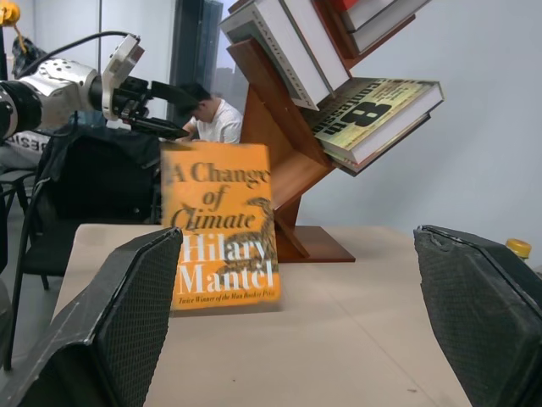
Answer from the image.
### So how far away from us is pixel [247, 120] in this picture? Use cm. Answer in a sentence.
It's 67 centimeters away.

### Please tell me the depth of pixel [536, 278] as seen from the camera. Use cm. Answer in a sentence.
Pixel [536, 278] sits about 6 centimeters away.

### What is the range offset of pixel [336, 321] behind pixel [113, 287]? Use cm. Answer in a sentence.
The gap is 40 centimeters.

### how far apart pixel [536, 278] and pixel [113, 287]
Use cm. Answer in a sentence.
It comes to 8 centimeters.

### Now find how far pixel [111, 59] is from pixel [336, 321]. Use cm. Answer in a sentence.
The distance is about 47 centimeters.

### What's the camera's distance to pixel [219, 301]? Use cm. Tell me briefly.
Estimated at 44 centimeters.

